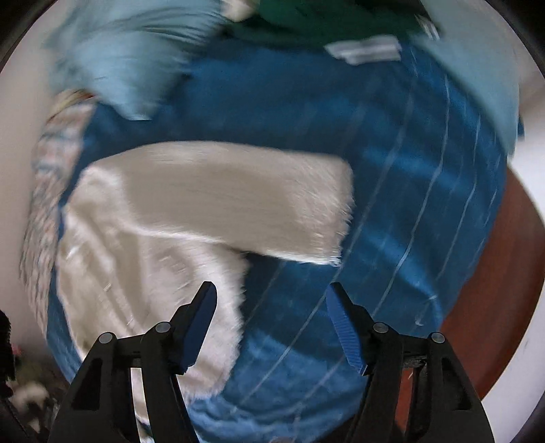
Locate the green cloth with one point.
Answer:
[326, 20]

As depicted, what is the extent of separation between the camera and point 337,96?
0.482 ft

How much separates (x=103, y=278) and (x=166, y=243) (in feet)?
0.33

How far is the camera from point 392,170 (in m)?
0.14

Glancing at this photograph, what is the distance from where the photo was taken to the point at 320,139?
0.485 ft

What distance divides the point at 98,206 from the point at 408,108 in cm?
34.0

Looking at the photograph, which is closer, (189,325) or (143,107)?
(189,325)

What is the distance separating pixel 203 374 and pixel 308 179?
0.654ft

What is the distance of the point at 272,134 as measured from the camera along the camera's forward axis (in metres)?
0.16

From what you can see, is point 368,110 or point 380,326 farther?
point 368,110

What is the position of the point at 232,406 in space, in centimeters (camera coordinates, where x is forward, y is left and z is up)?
(15.2, 4.0, -17.5)

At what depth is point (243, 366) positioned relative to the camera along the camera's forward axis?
0.15 meters

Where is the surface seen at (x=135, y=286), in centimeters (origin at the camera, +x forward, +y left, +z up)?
(16.5, 13.2, -5.3)

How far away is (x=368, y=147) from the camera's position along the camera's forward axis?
14.3 centimetres

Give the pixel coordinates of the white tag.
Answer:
(364, 51)

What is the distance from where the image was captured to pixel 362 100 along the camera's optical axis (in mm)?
144

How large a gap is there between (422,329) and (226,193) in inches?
7.92

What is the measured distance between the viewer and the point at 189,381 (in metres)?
0.16
